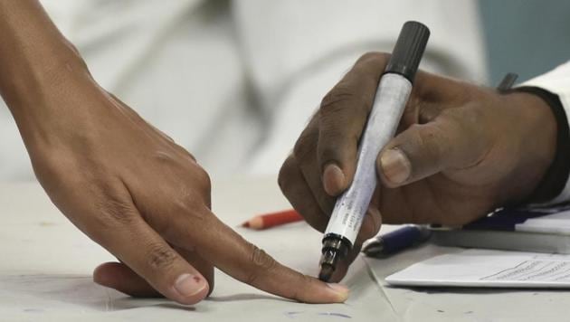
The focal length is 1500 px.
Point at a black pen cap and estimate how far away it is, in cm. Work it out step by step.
Position in the image: (408, 50)
Edge pixels: (399, 73), (419, 23)
Apparent size = √((419 - 399)² + (73 - 23)²) = 54 px
Physical size ≈ 2.7 cm
Depth = focal length × physical size / apparent size = 1500 × 2.7 / 54 = 75.0 cm
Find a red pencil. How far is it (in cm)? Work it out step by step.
Position in the image: (272, 220)
Edge pixels: (242, 225), (300, 215)
Apparent size = √((300 - 242)² + (225 - 215)²) = 59 px
Physical size ≈ 3.5 cm
Depth = focal length × physical size / apparent size = 1500 × 3.5 / 59 = 89.0 cm
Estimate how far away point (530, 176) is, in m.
0.824
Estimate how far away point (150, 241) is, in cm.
65.1
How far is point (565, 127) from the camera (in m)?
0.834
